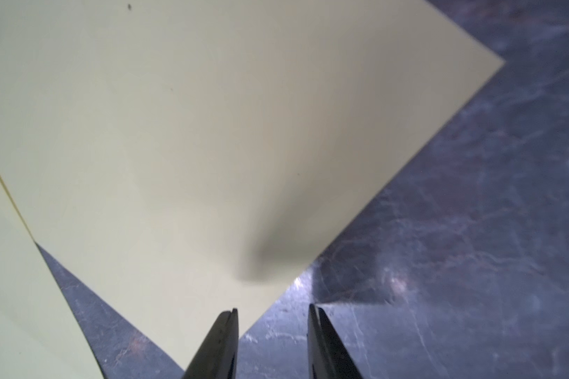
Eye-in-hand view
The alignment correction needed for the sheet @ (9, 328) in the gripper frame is 198 mm to the left and 76 mm down.
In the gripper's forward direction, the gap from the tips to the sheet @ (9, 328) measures 54 mm.
